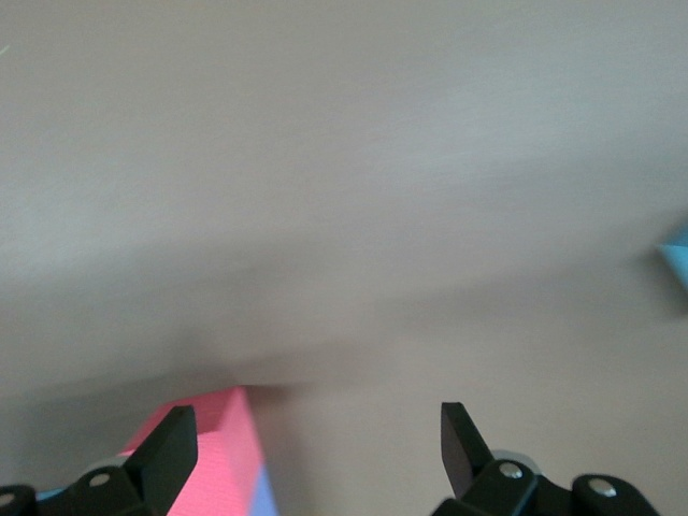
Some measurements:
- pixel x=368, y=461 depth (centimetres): 31
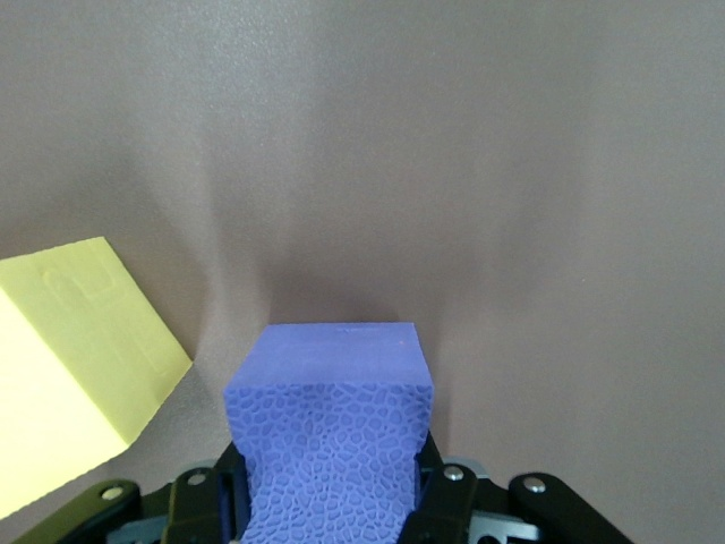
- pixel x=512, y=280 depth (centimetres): 18
